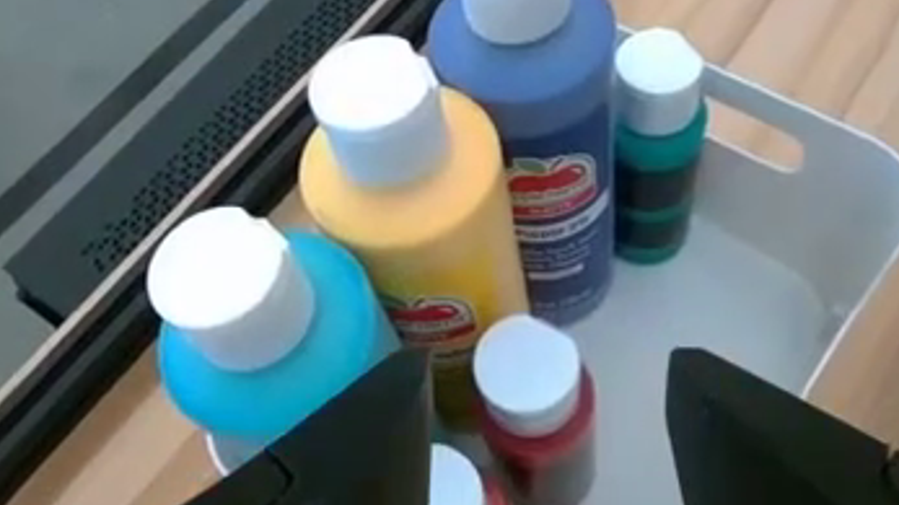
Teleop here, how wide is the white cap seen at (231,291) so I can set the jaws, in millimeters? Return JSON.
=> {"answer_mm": 32}
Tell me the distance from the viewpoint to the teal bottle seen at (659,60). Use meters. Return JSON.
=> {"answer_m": 0.255}
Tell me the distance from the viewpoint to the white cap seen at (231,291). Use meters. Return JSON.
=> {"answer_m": 0.156}
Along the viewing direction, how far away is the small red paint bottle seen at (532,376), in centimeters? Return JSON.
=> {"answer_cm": 20.9}
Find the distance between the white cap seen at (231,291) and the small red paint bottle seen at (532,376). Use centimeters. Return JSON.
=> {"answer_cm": 8.3}
